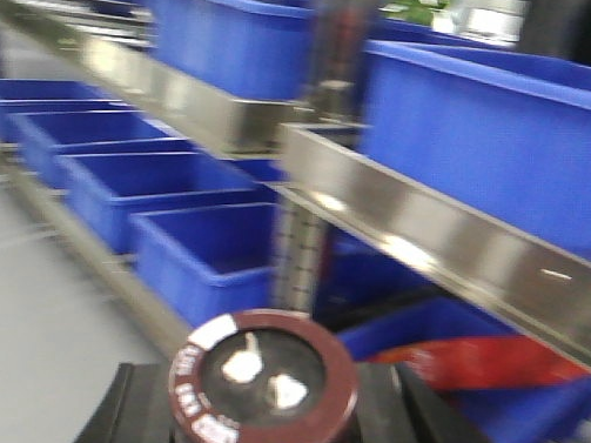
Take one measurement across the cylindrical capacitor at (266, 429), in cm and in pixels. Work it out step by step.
Physical size ≈ 2.8 cm
Edges: (175, 429), (350, 429)
Apparent size = 350 - 175 = 175 px
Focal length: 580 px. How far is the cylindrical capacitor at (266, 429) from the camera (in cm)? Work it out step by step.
Distance = focal length × physical size / apparent size = 580 × 2.8 / 175 = 9.3 cm
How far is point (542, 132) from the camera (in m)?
0.627
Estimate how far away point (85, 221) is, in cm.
173.3
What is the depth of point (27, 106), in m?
2.163
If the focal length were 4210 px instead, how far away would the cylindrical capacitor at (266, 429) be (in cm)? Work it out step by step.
Distance = focal length × physical size / apparent size = 4210 × 2.8 / 175 = 67.4 cm
